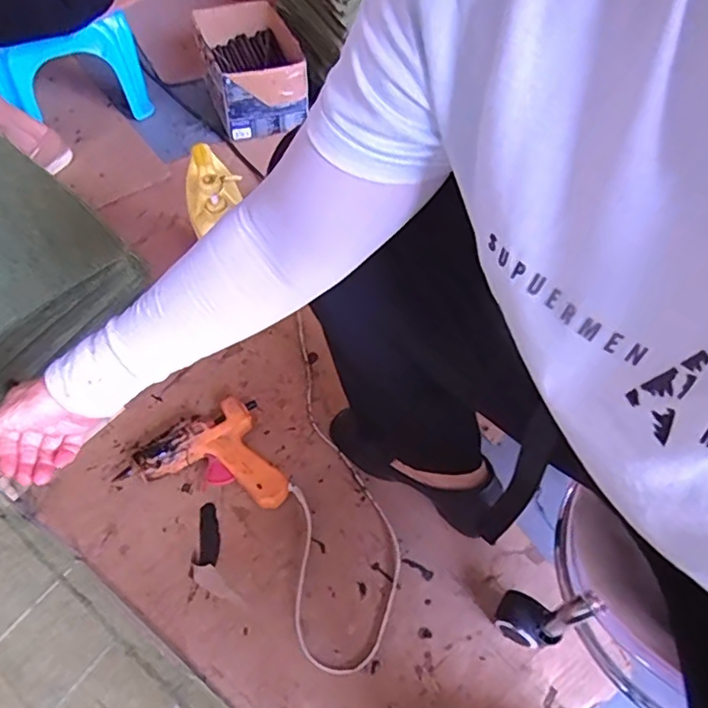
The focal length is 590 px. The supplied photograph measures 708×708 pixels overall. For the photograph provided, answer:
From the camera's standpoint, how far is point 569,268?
26.7cm

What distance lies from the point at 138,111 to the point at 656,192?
3.945ft

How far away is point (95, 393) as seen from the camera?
1.580 feet

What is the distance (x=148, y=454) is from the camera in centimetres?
73.7

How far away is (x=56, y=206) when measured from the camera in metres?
0.736

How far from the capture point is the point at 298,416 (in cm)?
81.4

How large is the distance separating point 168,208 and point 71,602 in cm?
77.6

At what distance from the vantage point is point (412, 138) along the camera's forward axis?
0.998 ft

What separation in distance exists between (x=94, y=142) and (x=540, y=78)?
1.147 m

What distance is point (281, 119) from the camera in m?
1.159

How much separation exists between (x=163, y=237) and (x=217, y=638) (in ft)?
2.156

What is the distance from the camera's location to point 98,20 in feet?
3.514

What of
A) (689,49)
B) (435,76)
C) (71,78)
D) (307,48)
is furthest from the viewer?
(71,78)

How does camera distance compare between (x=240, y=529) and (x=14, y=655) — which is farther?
(x=240, y=529)

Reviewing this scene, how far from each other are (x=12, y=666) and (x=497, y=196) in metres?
0.416

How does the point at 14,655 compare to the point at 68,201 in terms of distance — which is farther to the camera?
the point at 68,201

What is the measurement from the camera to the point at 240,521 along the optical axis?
2.397 ft

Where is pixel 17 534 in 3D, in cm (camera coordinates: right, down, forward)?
(-26.0, 13.9, 44.7)

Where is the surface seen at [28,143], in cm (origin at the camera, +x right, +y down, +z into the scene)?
(-59.2, -38.2, 104.1)

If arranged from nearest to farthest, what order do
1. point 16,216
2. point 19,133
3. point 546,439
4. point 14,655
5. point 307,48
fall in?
point 14,655 < point 546,439 < point 16,216 < point 19,133 < point 307,48

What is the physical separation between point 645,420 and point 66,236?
0.697m

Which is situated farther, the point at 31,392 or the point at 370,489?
the point at 370,489

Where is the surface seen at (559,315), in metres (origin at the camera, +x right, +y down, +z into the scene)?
(0.097, -0.018, 0.280)
